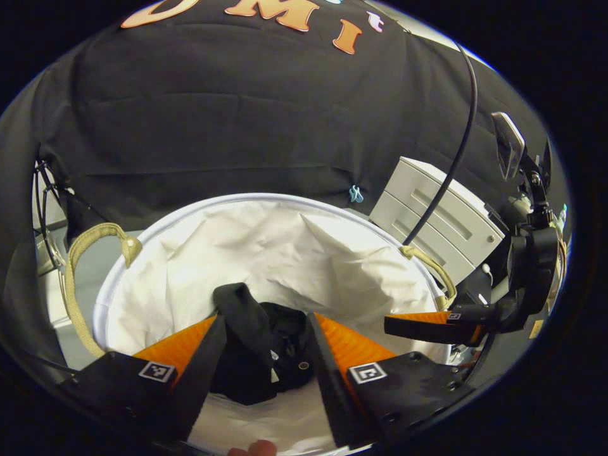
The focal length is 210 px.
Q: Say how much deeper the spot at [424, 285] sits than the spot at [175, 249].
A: 6.3 cm.
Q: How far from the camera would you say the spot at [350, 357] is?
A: 8.7 cm.
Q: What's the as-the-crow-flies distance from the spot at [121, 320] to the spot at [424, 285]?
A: 37.3 cm.
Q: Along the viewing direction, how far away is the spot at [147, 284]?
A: 14.2 cm.
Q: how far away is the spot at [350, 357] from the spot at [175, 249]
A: 21.7 cm.
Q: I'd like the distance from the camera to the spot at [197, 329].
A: 10.8 cm.
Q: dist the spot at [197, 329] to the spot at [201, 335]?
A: 0.9 cm.
